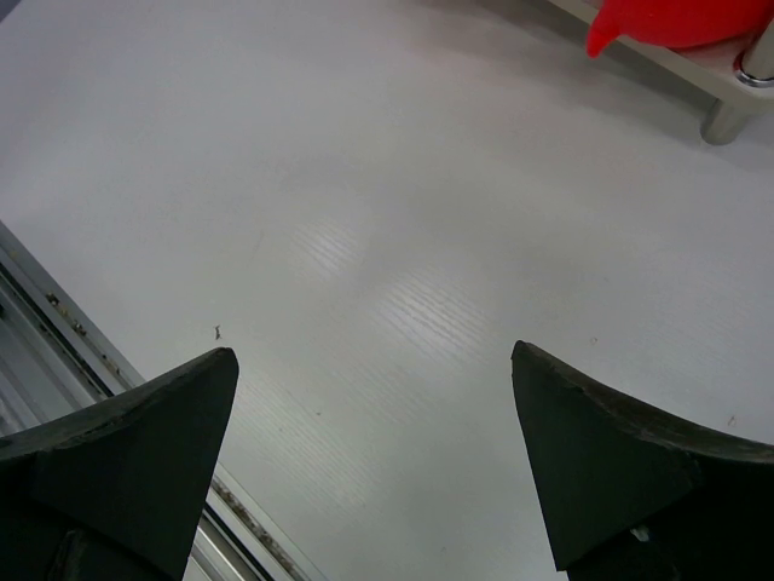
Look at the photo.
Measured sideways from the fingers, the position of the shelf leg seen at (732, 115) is 0.236 m to the right.
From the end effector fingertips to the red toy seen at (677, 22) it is 0.284 m.
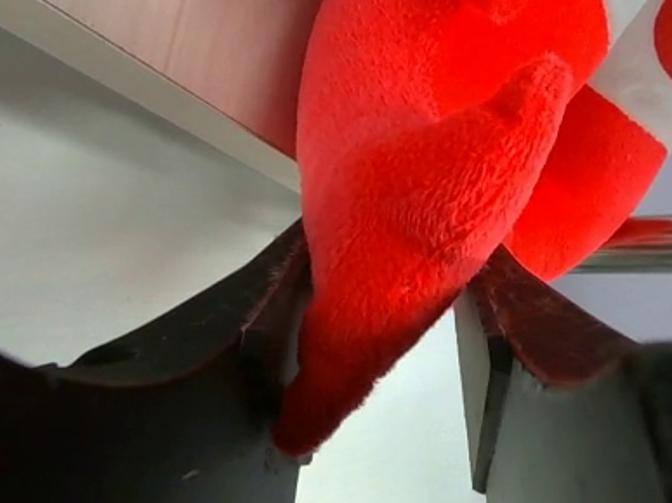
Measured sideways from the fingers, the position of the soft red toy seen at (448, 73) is 0.011 m to the right.
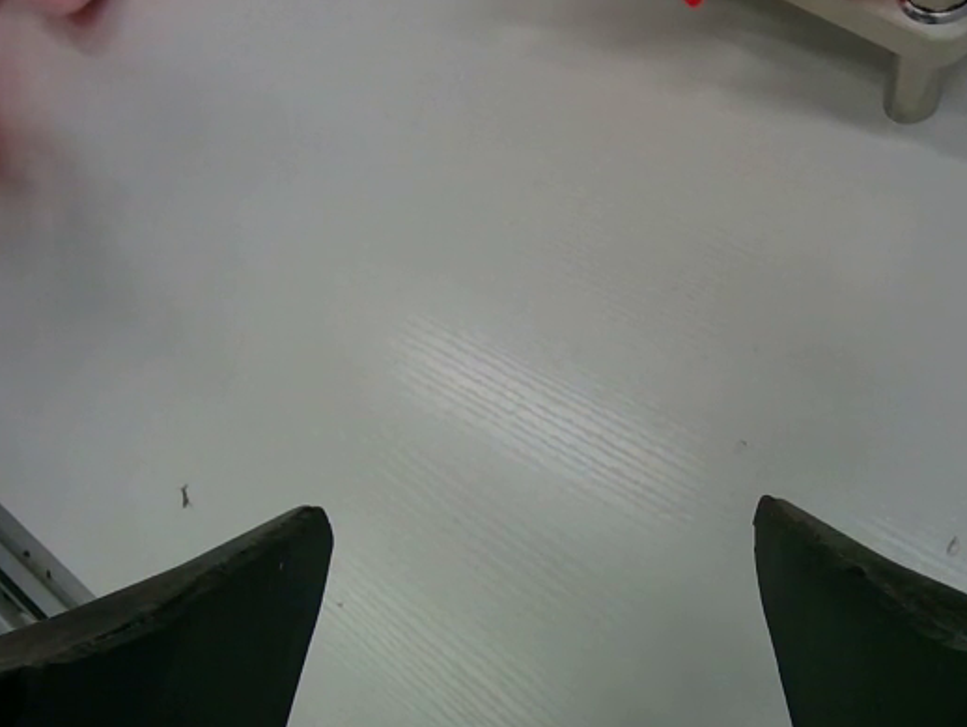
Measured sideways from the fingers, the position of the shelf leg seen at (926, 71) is 0.161 m to the right.
